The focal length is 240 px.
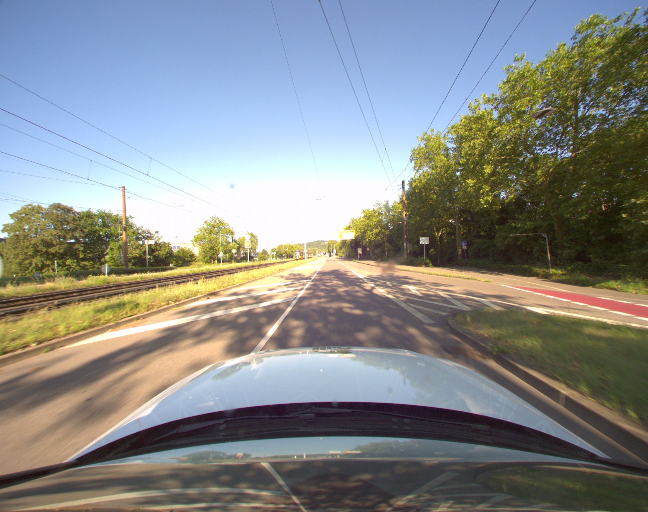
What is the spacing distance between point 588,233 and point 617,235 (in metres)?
1.73

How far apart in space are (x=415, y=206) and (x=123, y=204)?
1620 inches

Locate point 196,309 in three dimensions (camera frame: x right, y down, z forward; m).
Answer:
(-3.95, 1.62, 7.25)

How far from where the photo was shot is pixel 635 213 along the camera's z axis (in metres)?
11.2

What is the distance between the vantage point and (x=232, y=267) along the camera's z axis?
3334 cm

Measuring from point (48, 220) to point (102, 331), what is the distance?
4924cm

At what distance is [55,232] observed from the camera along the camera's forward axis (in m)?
36.9

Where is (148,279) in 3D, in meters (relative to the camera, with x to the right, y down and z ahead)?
(-12.88, 1.78, 17.37)

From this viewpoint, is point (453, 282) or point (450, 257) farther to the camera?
point (450, 257)

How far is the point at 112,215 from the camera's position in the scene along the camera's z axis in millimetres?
48456

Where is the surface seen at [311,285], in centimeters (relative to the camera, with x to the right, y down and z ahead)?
(-89, 157, 1237)

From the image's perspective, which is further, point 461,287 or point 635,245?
point 635,245

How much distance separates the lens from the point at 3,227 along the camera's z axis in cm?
3635

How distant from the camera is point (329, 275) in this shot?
18786 mm

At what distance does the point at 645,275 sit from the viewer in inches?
464

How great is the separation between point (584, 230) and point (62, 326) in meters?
23.6

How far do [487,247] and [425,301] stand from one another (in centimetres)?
2230

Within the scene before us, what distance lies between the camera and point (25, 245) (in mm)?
34882

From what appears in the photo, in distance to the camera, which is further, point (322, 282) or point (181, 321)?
point (322, 282)

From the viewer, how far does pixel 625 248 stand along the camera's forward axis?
13181mm

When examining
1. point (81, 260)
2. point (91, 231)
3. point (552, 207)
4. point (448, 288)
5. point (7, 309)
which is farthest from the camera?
point (91, 231)

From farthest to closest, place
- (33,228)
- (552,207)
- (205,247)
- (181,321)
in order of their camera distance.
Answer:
1. (205,247)
2. (33,228)
3. (552,207)
4. (181,321)

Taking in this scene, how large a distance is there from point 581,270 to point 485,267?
851 centimetres
